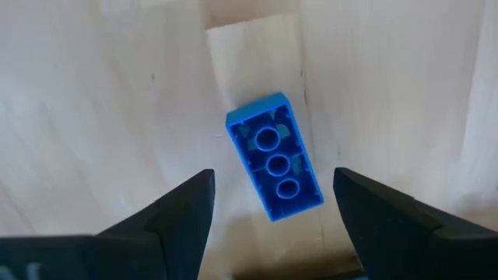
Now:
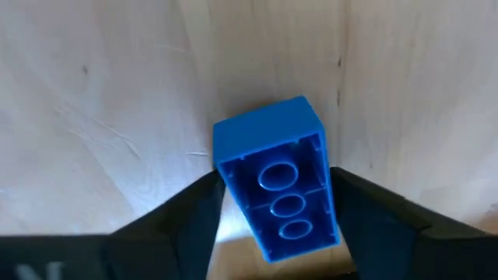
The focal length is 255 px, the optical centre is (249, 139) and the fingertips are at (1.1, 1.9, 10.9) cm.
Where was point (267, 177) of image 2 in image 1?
[260, 141]
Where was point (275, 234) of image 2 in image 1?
[273, 193]
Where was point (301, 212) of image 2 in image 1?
[289, 171]
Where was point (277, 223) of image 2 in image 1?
[273, 182]
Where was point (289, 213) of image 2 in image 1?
[280, 172]
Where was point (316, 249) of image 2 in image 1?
[305, 209]
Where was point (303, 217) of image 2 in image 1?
[291, 176]
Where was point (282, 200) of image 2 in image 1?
[273, 160]
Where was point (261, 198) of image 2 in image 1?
[259, 163]
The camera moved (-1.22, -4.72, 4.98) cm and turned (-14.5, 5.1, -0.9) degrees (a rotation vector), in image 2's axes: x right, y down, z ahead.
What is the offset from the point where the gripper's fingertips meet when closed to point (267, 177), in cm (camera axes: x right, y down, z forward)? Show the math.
Match in image 1: (260, 141)
Lens distortion: small
Corrected for the turn = (260, 141) rotated by (14.5, -5.1, 0.9) degrees = (238, 75)
Shift in y = 75 - 177 = -102 px
Pixels from centre = 75 - 139 = -64 px
Depth = (focal length · move down - pixels from centre · move ahead) / shift = (255 · (-4.72) - (-64) · 4.98) / (-102) = (-1203.6 - (-318.72)) / (-102) = -884.88 / (-102) = 8.7 cm
Right of the camera = (x - centre x) · depth / focal length = (267 - 249) · 8.7 / 255 = 0.6 cm
Down from the camera = (y - centre y) · depth / focal length = (177 - 139) · 8.7 / 255 = 1.3 cm
From the fingertips = (right, down, depth) - fingertips = (0.6, 1.3, 8.7) - (1.1, 1.9, 10.9) = (-0.5, -0.6, -2.2) cm
If I closed now, would that point be between the fingertips? maybe
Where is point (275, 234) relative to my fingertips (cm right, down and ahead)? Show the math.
Match in image 1: (273, 193)
Lens distortion: small
Corrected for the turn = (273, 193) rotated by (14.5, -5.1, 0.9) degrees = (250, 128)
Shift in y = 128 - 234 = -106 px
Pixels from centre = 128 - 139 = -11 px
Depth = (focal length · move down - pixels from centre · move ahead) / shift = (255 · (-4.72) - (-11) · 4.98) / (-106) = (-1203.6 - (-54.78)) / (-106) = -1148.82 / (-106) = 10.8 cm
Right of the camera = (x - centre x) · depth / focal length = (275 - 249) · 10.8 / 255 = 1.1 cm
Down from the camera = (y - centre y) · depth / focal length = (234 - 139) · 10.8 / 255 = 4.0 cm
From the fingertips = (right, down, depth) - fingertips = (1.1, 4.0, 10.8) - (1.1, 1.9, 10.9) = (0.0, 2.1, -0.1) cm
If I closed now, would that point be between the fingertips? no
